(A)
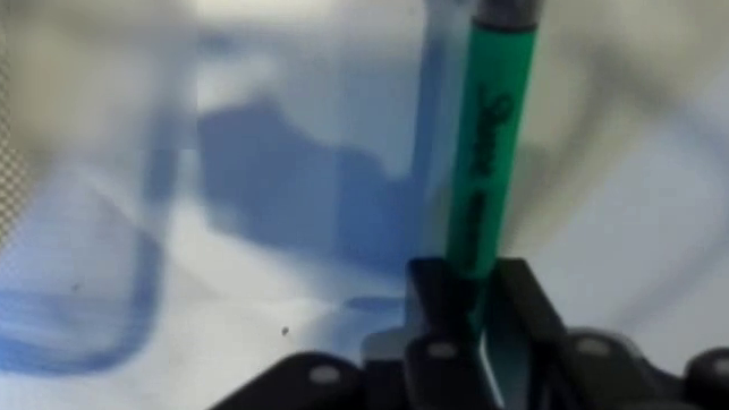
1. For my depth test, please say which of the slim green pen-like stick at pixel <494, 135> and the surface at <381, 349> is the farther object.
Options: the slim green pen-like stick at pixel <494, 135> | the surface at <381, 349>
the surface at <381, 349>
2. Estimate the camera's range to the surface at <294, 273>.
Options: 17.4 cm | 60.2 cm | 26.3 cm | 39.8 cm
17.4 cm
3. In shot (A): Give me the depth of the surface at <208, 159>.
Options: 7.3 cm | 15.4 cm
15.4 cm
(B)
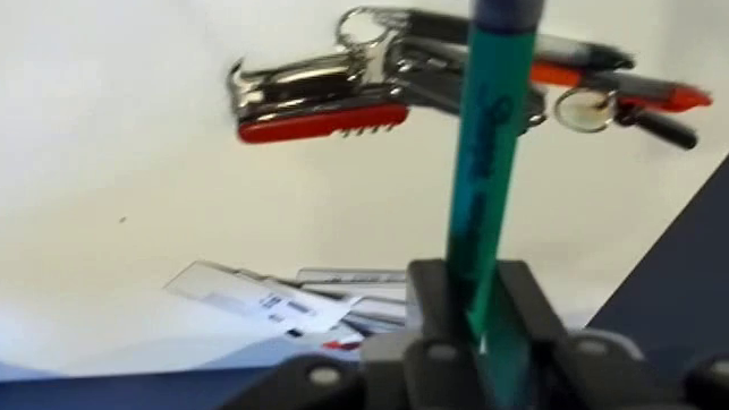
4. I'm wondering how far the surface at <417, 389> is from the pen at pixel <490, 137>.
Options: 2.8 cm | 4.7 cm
4.7 cm
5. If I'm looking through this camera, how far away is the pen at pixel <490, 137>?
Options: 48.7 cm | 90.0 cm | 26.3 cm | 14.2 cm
14.2 cm
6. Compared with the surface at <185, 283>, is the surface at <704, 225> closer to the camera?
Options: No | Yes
No
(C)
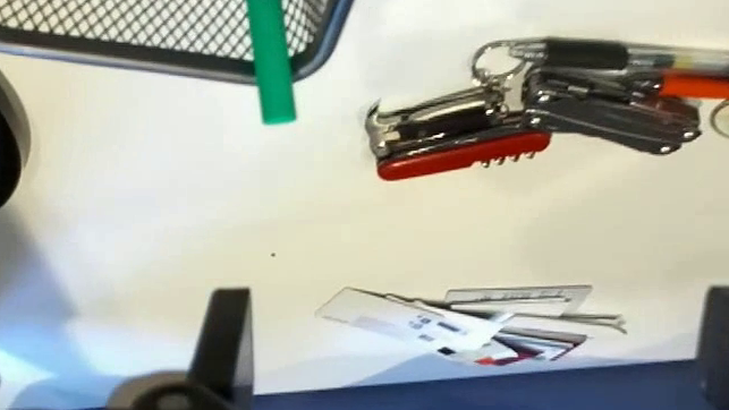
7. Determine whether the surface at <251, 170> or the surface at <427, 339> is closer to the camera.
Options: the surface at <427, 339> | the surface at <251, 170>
the surface at <251, 170>
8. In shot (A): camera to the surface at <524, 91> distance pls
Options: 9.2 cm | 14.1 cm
14.1 cm
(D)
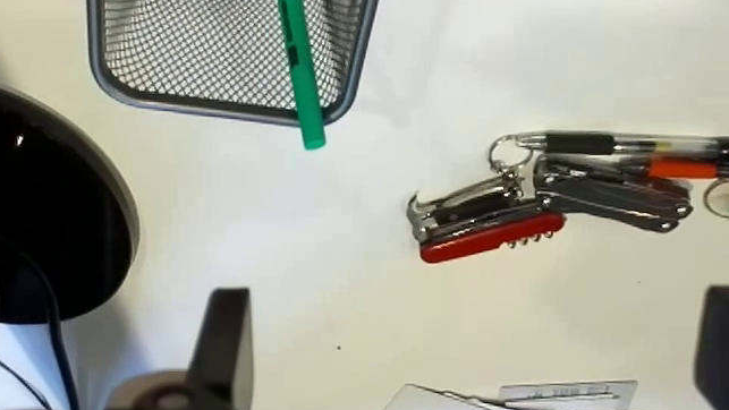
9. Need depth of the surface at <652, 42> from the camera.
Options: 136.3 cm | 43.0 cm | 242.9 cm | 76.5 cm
43.0 cm
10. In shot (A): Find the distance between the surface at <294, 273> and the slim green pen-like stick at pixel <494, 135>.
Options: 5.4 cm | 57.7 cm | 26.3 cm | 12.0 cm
5.4 cm
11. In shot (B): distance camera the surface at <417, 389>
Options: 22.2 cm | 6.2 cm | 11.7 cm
11.7 cm
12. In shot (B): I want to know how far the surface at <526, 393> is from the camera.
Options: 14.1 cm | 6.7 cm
14.1 cm
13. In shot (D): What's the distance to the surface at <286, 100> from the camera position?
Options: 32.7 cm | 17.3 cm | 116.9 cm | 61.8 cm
32.7 cm
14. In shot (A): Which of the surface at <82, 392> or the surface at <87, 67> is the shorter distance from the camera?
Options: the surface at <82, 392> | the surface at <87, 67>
the surface at <87, 67>
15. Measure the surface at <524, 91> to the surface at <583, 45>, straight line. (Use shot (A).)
1.8 cm
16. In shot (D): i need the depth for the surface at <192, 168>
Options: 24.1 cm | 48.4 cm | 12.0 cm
48.4 cm
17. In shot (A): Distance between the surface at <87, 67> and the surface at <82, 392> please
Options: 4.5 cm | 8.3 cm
8.3 cm
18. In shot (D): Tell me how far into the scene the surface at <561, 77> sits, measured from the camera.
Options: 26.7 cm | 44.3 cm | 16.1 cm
44.3 cm
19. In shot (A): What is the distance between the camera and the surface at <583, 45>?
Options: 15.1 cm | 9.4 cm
15.1 cm
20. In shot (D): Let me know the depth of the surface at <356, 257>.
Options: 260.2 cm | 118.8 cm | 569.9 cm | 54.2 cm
54.2 cm
